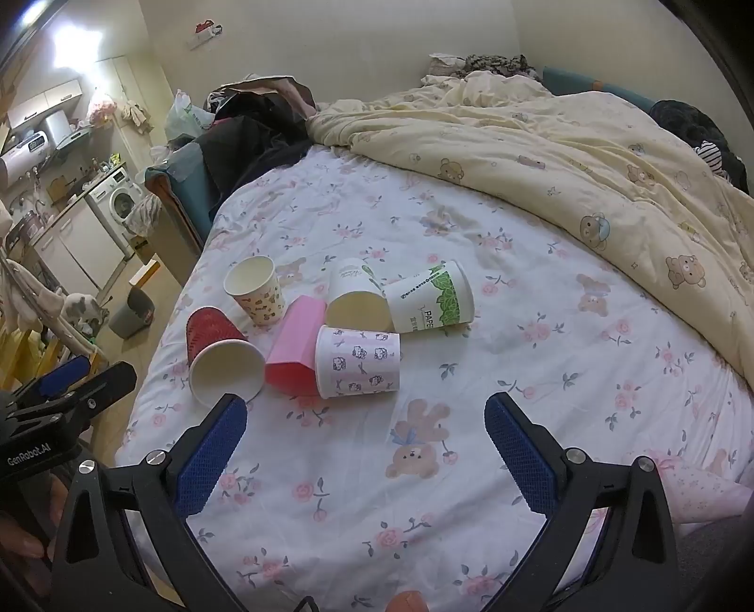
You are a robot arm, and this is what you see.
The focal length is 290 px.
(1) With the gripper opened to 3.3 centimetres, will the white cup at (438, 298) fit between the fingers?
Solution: No.
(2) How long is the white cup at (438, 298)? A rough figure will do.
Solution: 8 centimetres.
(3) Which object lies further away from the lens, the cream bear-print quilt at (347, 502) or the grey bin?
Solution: The grey bin.
